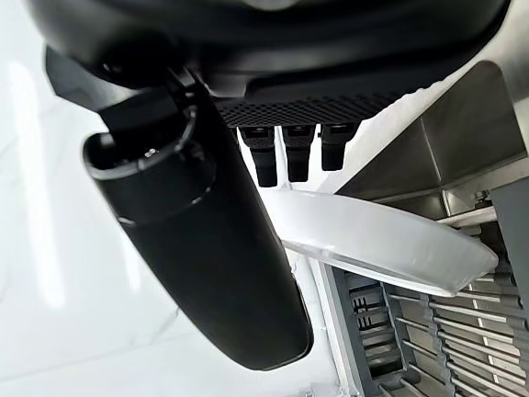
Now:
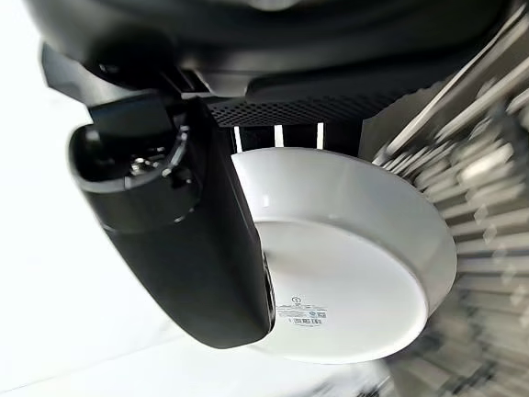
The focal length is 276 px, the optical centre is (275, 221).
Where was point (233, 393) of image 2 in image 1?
[219, 394]
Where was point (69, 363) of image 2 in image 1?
[61, 357]
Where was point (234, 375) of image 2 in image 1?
[222, 377]
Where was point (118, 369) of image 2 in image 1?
[109, 366]
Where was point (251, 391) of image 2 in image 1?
[236, 392]
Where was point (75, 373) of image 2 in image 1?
[67, 367]
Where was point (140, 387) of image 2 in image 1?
[130, 383]
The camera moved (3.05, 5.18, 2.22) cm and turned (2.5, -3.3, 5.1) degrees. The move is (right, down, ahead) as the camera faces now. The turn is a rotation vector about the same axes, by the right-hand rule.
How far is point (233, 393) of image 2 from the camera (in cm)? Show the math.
Match in image 1: (219, 394)
Lens distortion: small
Without the rotation = (219, 394) rotated by (-2.5, 3.3, -5.1) degrees = (250, 413)
Parallax in y = 413 − 393 = 20 px
Pixels from centre = 413 − 221 = 192 px
Depth = (focal length × move down − pixels from centre × move ahead) / parallax = (276 × 5.18 − 192 × 2.22) / 20 = (1429.68 − 426.24) / 20 = 1003.44 / 20 = 50.2 cm
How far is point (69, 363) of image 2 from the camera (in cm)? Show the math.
Match in image 1: (61, 357)
Lens distortion: small
Without the rotation = (61, 357) rotated by (-2.5, 3.3, -5.1) degrees = (94, 384)
Parallax in x = 94 − 69 = 25 px
Pixels from centre = 94 − 275 = -181 px
Depth = (focal length × move right − pixels from centre × move ahead) / parallax = (276 × 3.05 − (-181) × 2.22) / 25 = (841.8 − (-401.82)) / 25 = 1243.62 / 25 = 49.7 cm
